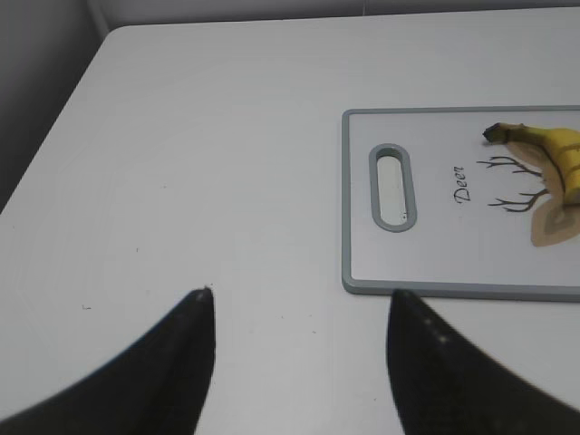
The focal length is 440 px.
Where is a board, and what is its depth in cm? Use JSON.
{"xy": [459, 242], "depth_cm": 38.2}
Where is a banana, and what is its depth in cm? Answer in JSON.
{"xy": [560, 142], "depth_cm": 41.5}
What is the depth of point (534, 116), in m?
0.48
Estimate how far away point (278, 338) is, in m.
0.35
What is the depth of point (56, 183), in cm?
47.6
